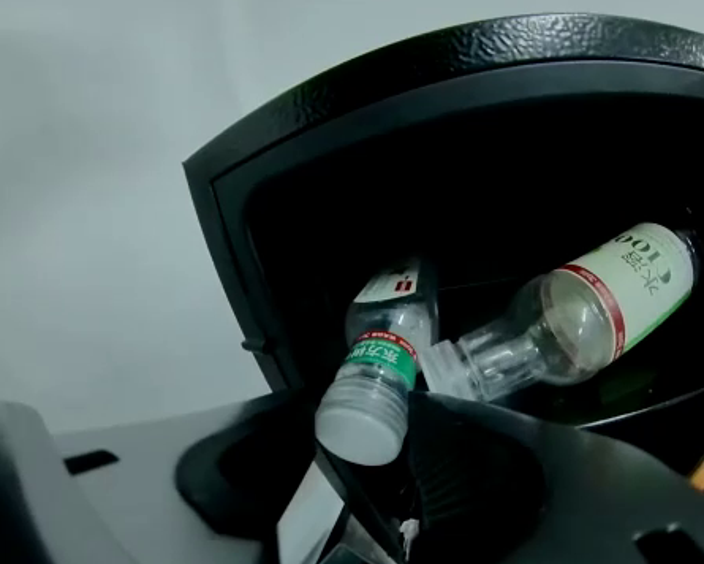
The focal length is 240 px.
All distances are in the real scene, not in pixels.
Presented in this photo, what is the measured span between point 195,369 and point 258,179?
0.449 metres

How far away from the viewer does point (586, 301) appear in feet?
0.284

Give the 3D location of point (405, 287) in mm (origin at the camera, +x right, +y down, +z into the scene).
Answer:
(32, 3, 139)

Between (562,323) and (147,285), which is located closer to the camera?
(562,323)

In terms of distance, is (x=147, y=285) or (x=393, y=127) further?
(x=147, y=285)

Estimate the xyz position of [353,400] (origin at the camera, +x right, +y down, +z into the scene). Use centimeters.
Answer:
(0.0, 5.0, 9.6)

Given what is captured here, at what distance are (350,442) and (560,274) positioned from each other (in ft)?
0.443

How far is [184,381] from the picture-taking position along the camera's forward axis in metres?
0.376

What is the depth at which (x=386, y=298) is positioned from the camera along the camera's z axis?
134 millimetres

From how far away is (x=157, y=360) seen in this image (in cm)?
34.1

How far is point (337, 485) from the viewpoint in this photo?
17.3 centimetres

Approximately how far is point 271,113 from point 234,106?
1.495 feet

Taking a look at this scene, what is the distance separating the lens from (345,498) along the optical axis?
17.9cm

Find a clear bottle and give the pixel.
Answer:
(378, 365)

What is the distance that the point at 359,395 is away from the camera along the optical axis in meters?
0.097

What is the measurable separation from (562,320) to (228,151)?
0.183 m

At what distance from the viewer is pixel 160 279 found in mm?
370

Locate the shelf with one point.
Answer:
(652,396)

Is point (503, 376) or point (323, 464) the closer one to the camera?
point (503, 376)
